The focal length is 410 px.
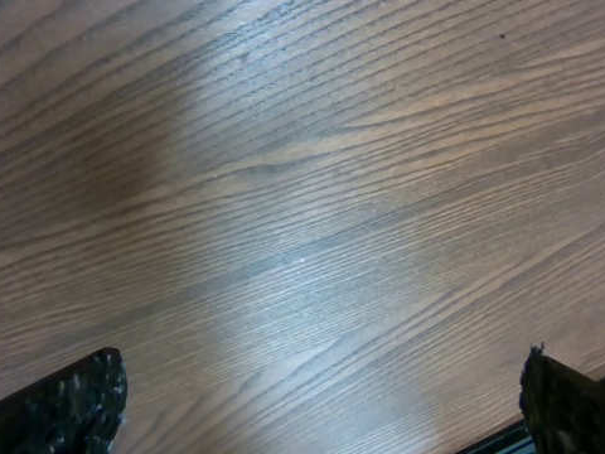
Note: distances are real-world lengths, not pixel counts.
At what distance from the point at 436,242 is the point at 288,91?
0.550 feet

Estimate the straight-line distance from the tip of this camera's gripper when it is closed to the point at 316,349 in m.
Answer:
0.252

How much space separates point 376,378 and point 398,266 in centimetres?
11.2

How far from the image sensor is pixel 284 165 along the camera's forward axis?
27.8cm

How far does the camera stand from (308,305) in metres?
0.321

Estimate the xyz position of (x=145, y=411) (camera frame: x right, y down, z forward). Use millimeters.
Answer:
(-120, 142, 322)

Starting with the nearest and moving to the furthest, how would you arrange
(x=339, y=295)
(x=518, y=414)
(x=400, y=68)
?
(x=400, y=68)
(x=339, y=295)
(x=518, y=414)

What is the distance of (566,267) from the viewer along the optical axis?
0.370 metres

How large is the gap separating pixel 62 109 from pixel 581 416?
0.270 m

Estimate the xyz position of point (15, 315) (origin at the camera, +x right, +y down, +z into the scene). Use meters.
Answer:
(-0.184, 0.057, 0.274)

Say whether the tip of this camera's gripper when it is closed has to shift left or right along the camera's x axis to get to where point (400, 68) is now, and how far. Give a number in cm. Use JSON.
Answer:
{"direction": "right", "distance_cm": 6.1}

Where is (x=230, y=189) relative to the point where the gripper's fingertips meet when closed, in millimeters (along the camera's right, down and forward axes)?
(-53, -58, 181)

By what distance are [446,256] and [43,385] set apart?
308 mm

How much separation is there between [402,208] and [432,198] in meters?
0.026

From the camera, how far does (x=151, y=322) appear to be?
11.67 inches

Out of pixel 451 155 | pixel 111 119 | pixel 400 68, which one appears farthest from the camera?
pixel 451 155

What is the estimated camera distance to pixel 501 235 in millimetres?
339

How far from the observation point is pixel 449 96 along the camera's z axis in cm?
28.6

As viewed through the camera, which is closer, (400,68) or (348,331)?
(400,68)

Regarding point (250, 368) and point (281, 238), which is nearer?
point (281, 238)

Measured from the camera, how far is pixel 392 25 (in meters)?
0.260

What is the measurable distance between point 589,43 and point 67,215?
1.266 ft

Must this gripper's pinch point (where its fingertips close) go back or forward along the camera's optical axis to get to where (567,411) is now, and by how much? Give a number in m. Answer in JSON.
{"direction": "back", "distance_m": 0.020}

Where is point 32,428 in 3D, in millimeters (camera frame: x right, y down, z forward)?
(-44, 33, 69)

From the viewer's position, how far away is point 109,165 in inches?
10.02

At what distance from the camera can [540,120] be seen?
0.308 metres

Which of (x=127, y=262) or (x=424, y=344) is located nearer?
(x=127, y=262)
